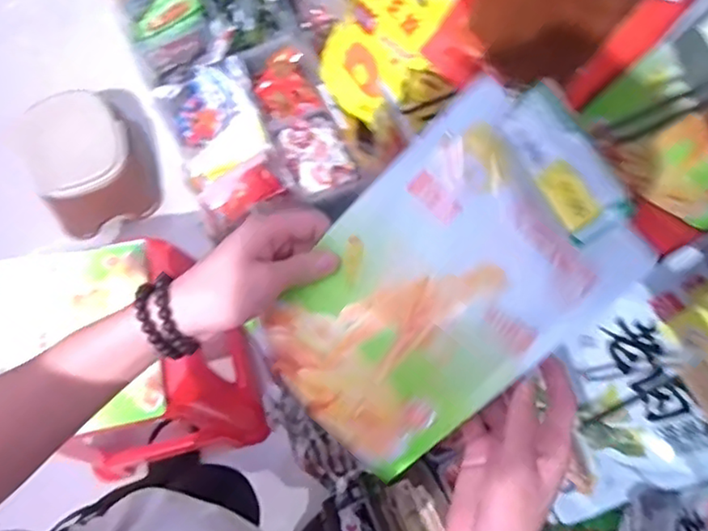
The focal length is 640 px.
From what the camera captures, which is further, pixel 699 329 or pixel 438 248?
pixel 699 329

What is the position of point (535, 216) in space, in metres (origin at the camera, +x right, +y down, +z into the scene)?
(0.122, -0.033, 0.427)

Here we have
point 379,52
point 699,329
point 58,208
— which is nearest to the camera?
point 699,329

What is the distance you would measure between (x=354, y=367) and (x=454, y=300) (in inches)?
3.24

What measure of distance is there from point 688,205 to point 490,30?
10.36 inches

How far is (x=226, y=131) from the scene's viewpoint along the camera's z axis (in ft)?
4.701

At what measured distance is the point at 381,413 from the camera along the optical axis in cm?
44.6

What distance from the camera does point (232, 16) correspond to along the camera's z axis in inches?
56.52

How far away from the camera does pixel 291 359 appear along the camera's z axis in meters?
0.447

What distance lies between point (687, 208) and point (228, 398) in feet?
3.269

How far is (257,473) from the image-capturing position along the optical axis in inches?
57.43

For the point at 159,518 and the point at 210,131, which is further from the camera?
the point at 210,131

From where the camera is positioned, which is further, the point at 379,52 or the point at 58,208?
the point at 58,208

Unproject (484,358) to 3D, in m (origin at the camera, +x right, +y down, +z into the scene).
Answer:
(0.090, 0.064, 0.438)

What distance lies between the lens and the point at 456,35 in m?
0.681

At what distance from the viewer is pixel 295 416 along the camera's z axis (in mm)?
1235

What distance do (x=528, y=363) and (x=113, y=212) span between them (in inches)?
56.23

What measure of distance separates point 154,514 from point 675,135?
0.572 meters

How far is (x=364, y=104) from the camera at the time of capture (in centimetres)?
91.9

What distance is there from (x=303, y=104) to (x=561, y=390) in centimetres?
110.0

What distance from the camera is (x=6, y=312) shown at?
101.4cm

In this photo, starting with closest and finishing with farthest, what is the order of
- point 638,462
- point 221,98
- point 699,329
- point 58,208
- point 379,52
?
point 699,329 < point 638,462 < point 379,52 < point 221,98 < point 58,208

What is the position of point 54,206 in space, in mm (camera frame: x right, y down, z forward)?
(-784, -156, 1665)
